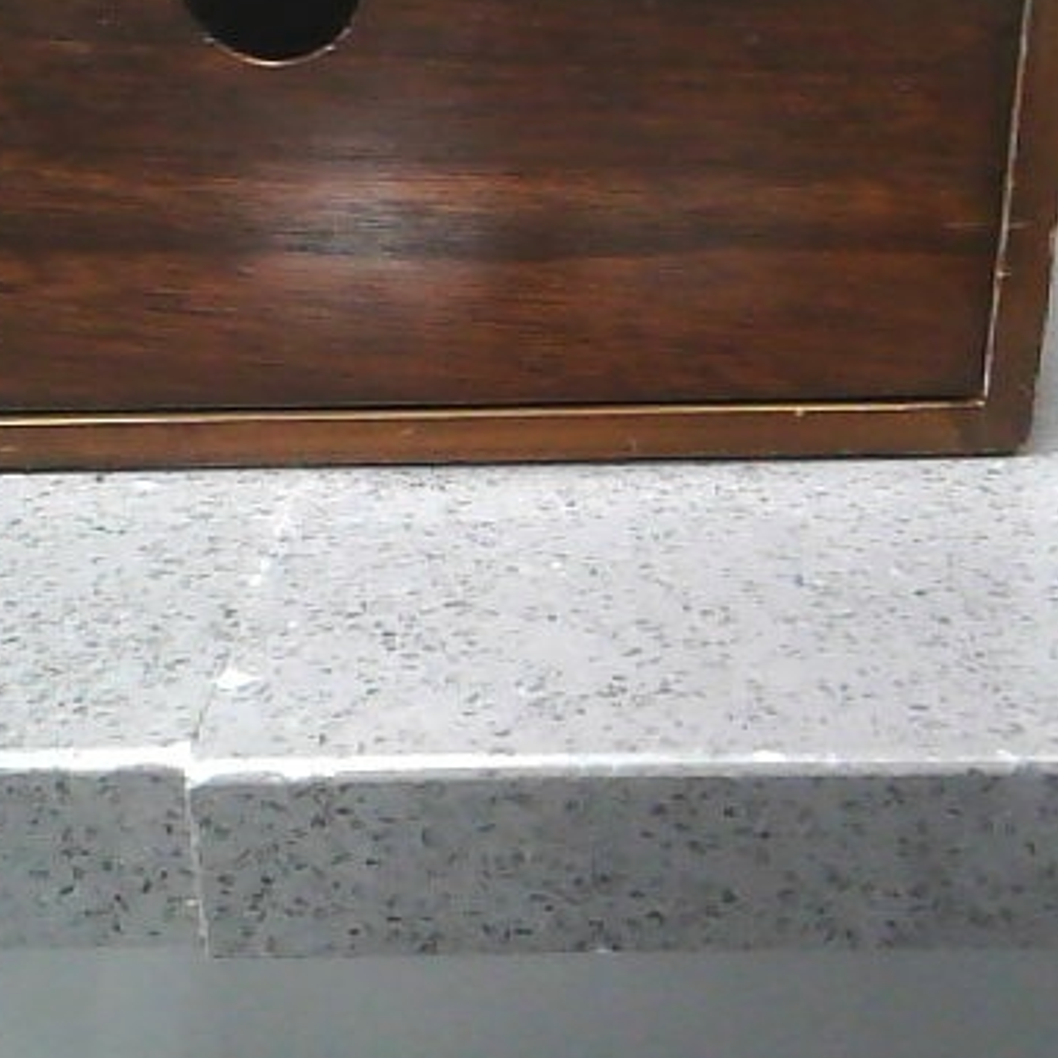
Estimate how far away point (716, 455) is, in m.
0.346
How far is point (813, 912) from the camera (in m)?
0.248
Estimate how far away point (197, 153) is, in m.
0.319
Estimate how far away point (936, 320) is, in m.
0.335
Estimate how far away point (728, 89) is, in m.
0.316
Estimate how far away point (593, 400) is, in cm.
34.4
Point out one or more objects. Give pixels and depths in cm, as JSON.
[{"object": "lower wooden drawer", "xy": [48, 191], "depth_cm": 32.2}, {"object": "dark wooden drawer cabinet", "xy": [757, 127], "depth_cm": 31.9}]
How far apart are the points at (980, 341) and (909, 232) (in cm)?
3.2
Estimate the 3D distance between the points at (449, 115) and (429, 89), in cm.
0.7
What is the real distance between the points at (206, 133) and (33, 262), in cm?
5.1
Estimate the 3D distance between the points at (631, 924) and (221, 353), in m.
0.166
